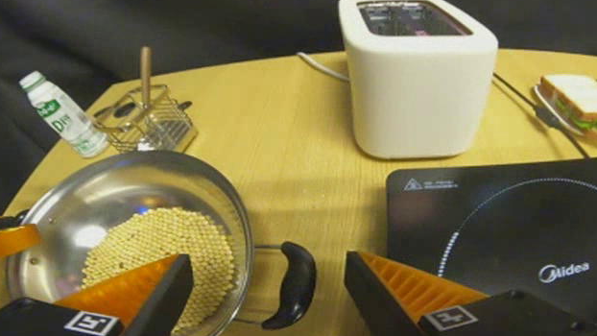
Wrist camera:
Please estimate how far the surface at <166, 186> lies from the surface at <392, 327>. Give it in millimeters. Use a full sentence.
Going straight from the surface at <166, 186> to the surface at <392, 327> covers 260 millimeters.
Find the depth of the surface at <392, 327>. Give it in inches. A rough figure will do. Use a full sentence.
Along the camera's viewing axis, the surface at <392, 327> is 3 inches out.
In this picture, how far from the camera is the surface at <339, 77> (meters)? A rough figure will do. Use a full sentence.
Measured from the camera, the surface at <339, 77> is 0.42 meters away.
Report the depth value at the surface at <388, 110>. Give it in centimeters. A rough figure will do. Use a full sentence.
Seen from the camera, the surface at <388, 110> lies at a depth of 23 centimeters.
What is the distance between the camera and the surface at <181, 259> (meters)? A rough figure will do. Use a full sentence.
Relative to the camera, the surface at <181, 259> sits at a depth of 0.14 meters.
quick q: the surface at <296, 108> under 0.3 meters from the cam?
No.
